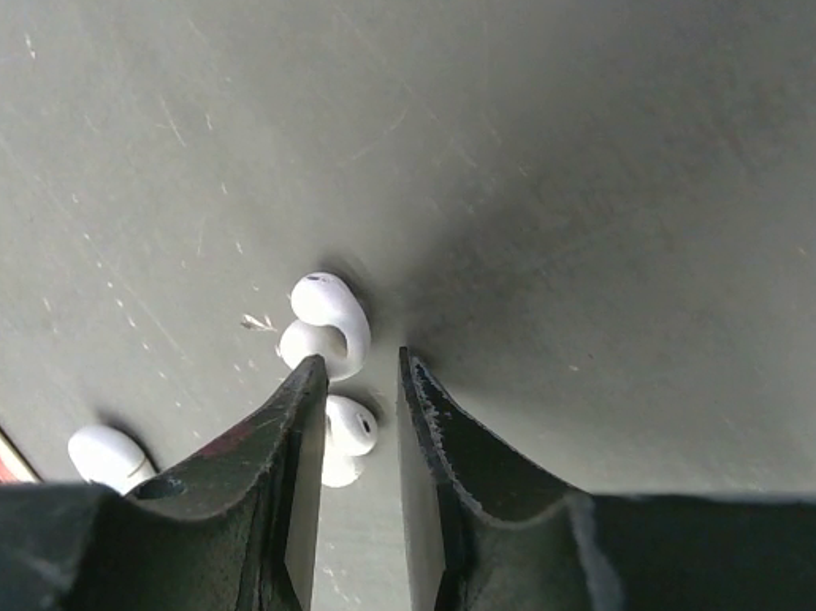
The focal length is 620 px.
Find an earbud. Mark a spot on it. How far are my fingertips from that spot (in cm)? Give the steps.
Where the fingertips would meet: at (363, 366), depth ~ 14.9 cm
Earbud: at (327, 309), depth ~ 14.5 cm
Ahead = object depth - fingertip depth = 14.5 - 14.9 = -0.4 cm
Right of the fingertips ~ -0.8 cm
Down from the fingertips ~ -1.4 cm
Total distance = sqrt(ahead**2 + right**2 + down**2) = sqrt((-0.4)**2 + (-0.8)**2 + (-1.4)**2) = 1.7 cm
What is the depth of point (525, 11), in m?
0.092
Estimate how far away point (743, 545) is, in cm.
3.2
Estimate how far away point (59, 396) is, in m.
0.358
